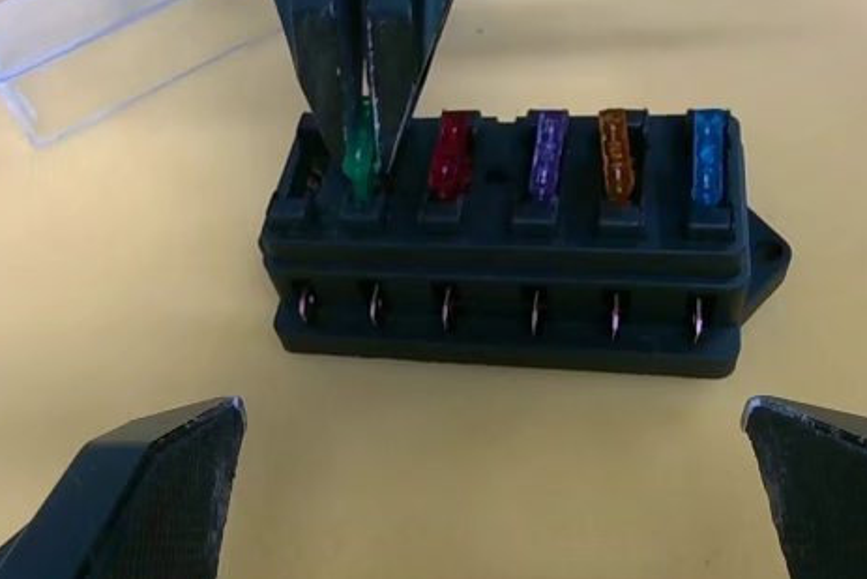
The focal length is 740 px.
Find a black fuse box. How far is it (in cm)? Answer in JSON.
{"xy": [491, 276], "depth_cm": 13.9}
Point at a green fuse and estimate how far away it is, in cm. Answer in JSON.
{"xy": [362, 148], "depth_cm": 13.5}
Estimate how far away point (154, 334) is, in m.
0.17
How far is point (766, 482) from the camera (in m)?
0.10
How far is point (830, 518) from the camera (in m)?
0.08
